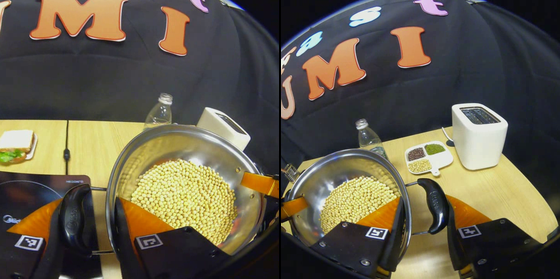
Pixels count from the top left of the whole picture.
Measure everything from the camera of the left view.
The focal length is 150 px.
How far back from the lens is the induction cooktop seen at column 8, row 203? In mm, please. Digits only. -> 154
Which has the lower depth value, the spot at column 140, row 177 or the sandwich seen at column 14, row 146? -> spot at column 140, row 177
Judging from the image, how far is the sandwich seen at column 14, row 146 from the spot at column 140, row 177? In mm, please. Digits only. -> 332
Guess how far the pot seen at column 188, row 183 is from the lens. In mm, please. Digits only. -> 221
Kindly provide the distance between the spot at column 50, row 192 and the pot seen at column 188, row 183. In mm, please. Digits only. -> 237
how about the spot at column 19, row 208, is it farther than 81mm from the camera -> Yes
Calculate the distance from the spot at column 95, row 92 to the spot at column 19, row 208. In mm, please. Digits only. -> 501
